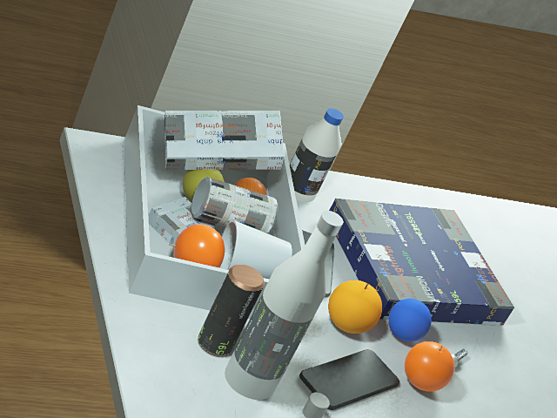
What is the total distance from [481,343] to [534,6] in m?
3.71

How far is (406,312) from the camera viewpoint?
2.08 meters

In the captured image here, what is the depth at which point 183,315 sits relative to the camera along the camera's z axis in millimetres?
1970

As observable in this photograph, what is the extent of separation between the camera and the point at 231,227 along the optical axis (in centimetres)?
207.7

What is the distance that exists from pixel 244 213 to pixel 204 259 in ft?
0.44

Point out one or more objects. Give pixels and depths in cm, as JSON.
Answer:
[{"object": "can", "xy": [231, 309], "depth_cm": 187.6}, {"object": "phone", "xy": [350, 378], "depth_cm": 198.8}]

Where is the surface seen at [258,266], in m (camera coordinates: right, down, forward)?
(-0.030, 0.085, 2.031)

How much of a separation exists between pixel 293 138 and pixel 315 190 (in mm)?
1038

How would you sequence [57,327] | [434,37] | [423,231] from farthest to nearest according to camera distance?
[434,37] → [57,327] → [423,231]

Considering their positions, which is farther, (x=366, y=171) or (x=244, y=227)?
(x=366, y=171)

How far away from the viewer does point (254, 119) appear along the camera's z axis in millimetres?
2174

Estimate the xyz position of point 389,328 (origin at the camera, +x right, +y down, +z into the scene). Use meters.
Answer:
(0.174, 0.187, 2.132)

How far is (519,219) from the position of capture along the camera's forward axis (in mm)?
2551

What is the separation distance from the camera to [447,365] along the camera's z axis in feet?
6.59

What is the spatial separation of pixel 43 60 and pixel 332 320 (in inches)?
91.08

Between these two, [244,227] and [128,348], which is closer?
[128,348]

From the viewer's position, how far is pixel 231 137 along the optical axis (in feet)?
7.06

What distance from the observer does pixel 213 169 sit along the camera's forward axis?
2.16 m
